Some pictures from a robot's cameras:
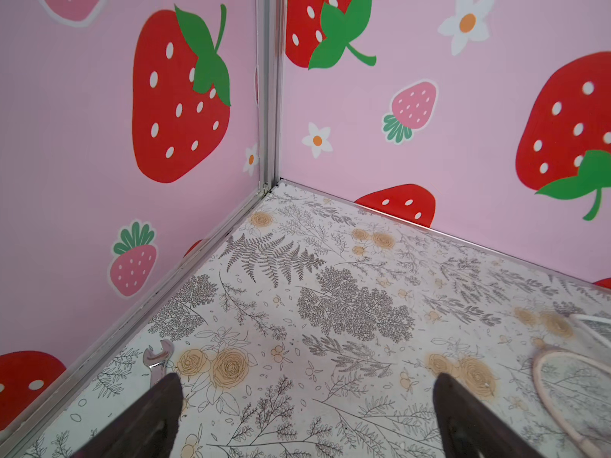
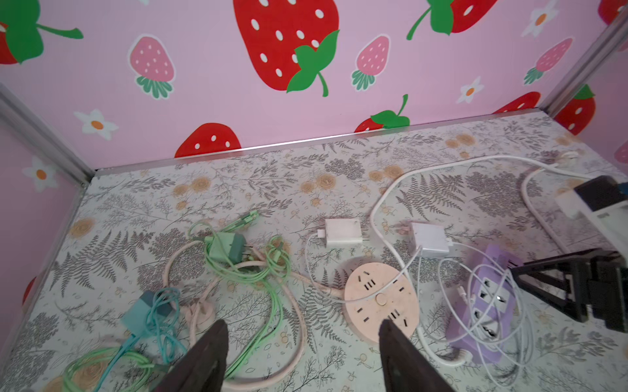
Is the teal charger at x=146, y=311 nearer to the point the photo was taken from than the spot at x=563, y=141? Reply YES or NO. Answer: YES
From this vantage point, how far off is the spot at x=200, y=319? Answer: 0.298 m
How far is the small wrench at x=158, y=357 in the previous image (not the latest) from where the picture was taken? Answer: 0.268 m
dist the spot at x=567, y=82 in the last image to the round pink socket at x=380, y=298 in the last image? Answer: 0.724 m
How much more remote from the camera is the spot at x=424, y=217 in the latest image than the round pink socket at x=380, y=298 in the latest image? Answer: 0.102 m
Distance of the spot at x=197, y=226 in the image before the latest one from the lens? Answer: 0.416 m
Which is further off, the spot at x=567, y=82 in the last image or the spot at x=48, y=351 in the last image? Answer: the spot at x=567, y=82 in the last image
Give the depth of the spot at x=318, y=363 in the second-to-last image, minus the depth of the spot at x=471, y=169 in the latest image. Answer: -0.184 m
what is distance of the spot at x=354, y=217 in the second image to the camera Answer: 0.408 m
